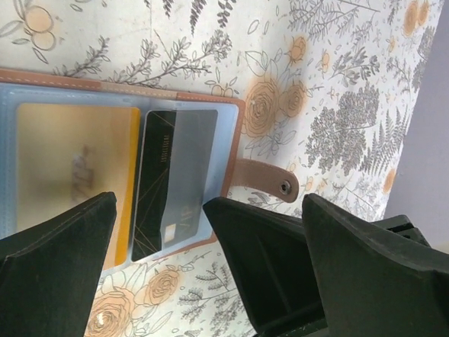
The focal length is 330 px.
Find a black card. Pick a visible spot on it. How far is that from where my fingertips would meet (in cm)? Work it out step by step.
Where the fingertips would meet: at (209, 200), depth ≈ 14.9 cm
Black card: at (156, 171), depth ≈ 17.5 cm
Ahead = object depth − fingertip depth = 17.5 − 14.9 = 2.6 cm
Right of the fingertips ≈ -2.9 cm
Down from the fingertips ≈ -1.2 cm
Straight-line distance = √(ahead² + right² + down²) = √(2.6² + (-2.9)² + (-1.2)²) = 4.1 cm
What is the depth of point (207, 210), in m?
0.21
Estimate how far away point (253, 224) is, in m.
0.20
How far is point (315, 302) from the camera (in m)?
0.17
